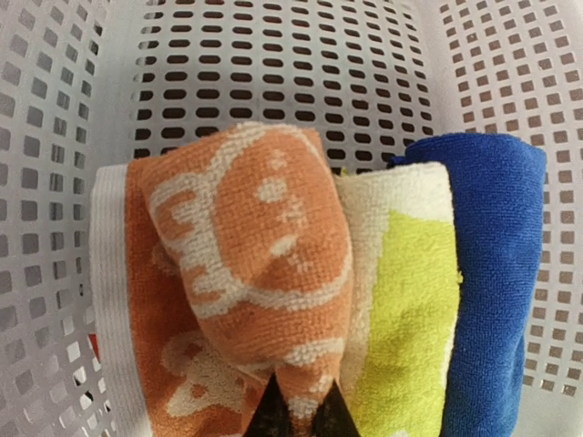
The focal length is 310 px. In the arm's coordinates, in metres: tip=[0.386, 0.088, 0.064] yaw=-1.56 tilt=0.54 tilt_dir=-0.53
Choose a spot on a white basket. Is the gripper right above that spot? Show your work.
White basket: at (110, 82)
Spot straight below the gripper: (269, 336)
Gap right in the image ≈ -0.081 m
Gap up in the image ≈ 0.120 m
Image right, in the arm's axes = (cos(yaw), sin(yaw)) = (cos(-1.56), sin(-1.56)) = (0.011, -1.000)
Image up, in the arm's axes = (-sin(yaw), cos(yaw)) = (1.000, 0.011)
Move = gap right × image right + gap up × image up = -0.081 × (0.011, -1.000) + 0.120 × (1.000, 0.011) = (0.119, 0.082) m
New position = tip + move = (0.386, 0.088) + (0.119, 0.082) = (0.505, 0.170) m
Length of the move = √(0.119² + 0.082²) = 0.145 m
Lined up (within 0.02 m)? 0.145 ≥ 0.02, so no
